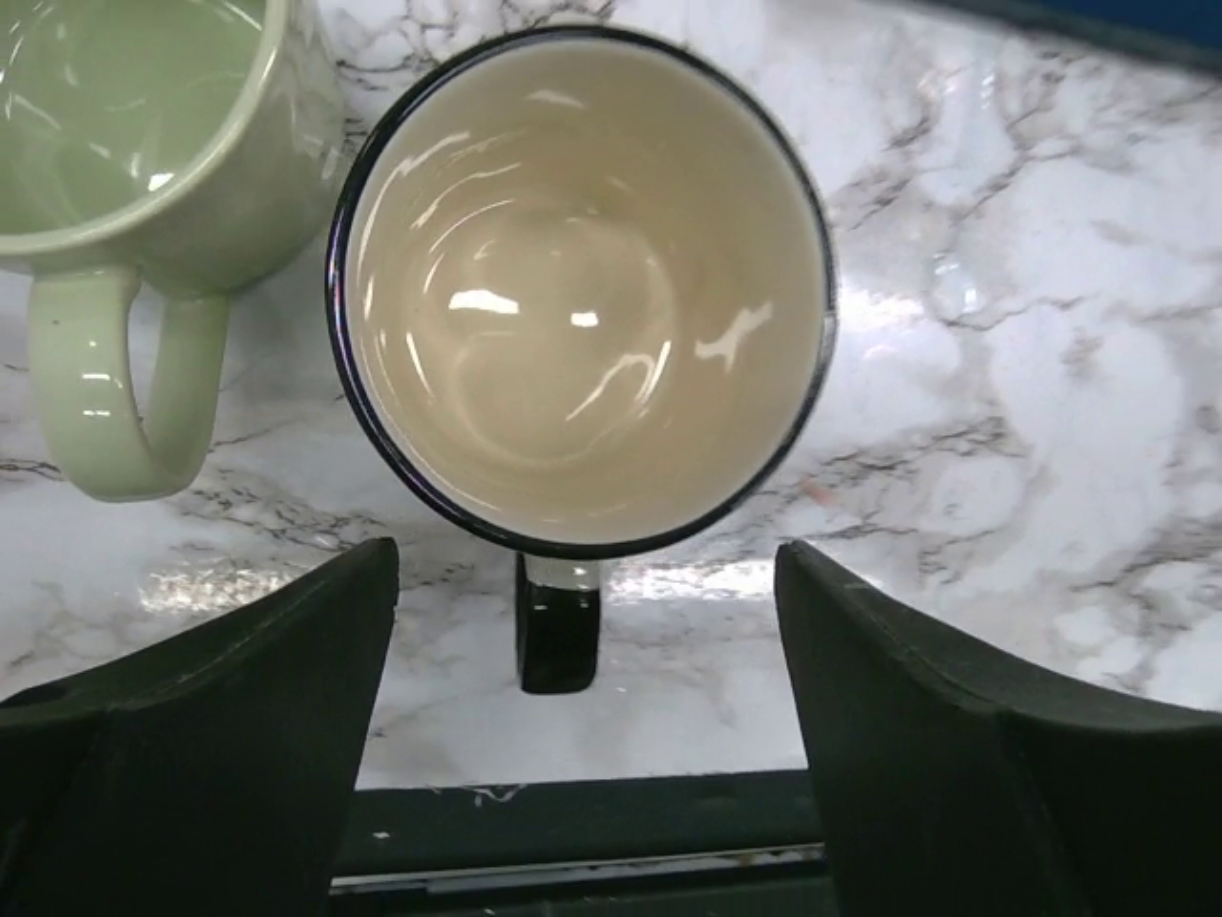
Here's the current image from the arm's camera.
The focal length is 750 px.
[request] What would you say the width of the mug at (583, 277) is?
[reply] ~0.087 m
